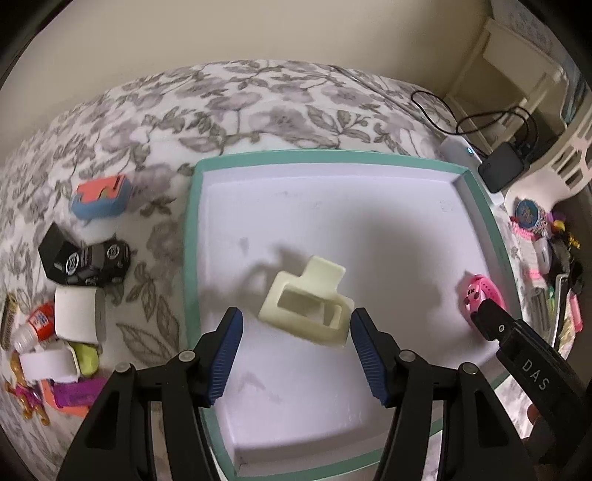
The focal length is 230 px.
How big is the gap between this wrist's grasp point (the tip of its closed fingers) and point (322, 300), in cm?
1.8

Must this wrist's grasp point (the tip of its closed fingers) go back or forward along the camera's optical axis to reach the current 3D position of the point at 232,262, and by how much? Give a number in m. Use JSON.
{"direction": "forward", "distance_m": 0.029}

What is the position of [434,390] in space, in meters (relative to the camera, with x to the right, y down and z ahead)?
(0.051, 0.050, 0.060)

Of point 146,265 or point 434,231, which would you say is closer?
point 146,265

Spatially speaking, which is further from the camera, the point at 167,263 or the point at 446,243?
the point at 446,243

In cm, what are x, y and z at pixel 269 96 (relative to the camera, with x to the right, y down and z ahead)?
(-3.3, -20.3, 24.0)

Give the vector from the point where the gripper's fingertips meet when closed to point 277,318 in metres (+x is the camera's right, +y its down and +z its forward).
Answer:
(-0.009, 0.000, -0.011)

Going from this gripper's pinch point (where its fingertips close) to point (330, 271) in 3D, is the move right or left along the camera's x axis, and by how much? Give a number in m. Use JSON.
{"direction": "right", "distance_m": 0.021}

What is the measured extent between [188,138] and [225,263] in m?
0.150

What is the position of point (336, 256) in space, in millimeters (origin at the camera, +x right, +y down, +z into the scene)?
(31, 2, 171)

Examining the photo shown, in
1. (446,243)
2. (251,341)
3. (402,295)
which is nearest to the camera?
(251,341)

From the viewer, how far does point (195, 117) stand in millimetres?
213

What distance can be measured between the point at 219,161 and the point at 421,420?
0.191m

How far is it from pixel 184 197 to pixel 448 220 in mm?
262

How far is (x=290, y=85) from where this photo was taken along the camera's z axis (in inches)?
10.08

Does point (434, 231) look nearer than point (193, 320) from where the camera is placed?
No

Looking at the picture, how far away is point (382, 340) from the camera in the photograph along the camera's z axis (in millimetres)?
85

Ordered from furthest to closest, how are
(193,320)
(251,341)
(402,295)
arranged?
(402,295), (251,341), (193,320)

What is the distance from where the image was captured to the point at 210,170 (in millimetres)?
164

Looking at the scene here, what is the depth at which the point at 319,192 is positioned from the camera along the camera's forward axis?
0.189 meters

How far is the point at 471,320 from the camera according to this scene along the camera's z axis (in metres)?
0.163

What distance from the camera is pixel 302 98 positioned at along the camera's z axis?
245mm

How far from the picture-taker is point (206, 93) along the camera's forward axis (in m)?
0.235

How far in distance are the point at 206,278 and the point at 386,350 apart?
12.5 centimetres

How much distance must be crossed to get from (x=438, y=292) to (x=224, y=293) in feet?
0.578

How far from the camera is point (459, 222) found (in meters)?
0.204

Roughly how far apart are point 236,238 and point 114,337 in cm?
13.2
